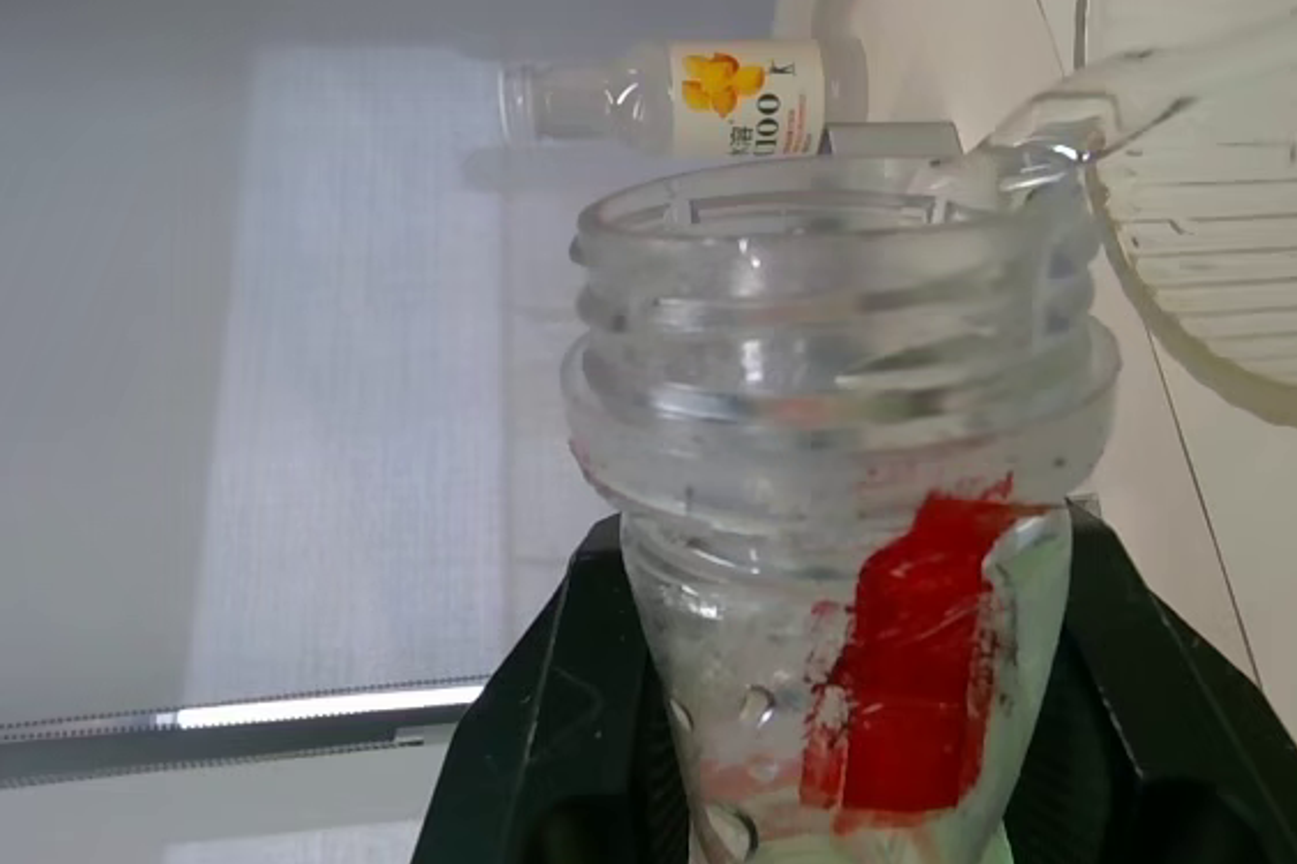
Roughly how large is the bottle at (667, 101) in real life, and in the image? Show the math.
Physical size ≈ 19.4 cm
Edge pixels: (503, 107), (867, 95)
Size in pixels = sqrt((867 - 503)^2 + (107 - 95)^2) = 364 px
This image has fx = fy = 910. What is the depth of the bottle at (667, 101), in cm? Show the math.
Distance = focal length * physical size / size in pixels = 910 * 19.4 / 364 = 48.5 cm
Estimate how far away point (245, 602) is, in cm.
66.8
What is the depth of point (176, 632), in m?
0.659
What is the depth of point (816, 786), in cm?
6.1
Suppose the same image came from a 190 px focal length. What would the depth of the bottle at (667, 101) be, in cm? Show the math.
Distance = focal length * physical size / size in pixels = 190 * 19.4 / 364 = 10.1 cm
